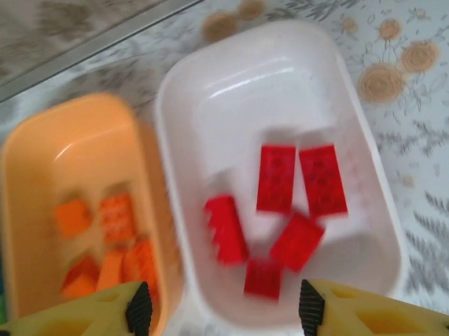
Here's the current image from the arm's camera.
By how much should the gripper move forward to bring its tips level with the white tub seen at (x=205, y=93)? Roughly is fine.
That'd be 10 inches.
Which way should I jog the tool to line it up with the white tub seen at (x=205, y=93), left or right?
For the white tub seen at (x=205, y=93), it's left.
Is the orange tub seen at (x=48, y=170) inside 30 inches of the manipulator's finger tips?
yes
